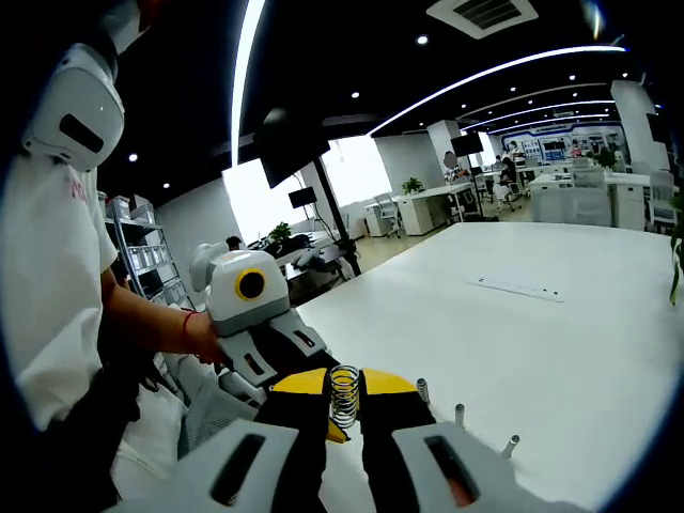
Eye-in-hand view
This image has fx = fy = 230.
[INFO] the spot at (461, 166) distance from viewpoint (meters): 3.93
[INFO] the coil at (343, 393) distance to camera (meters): 0.10
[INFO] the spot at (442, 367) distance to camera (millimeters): 344
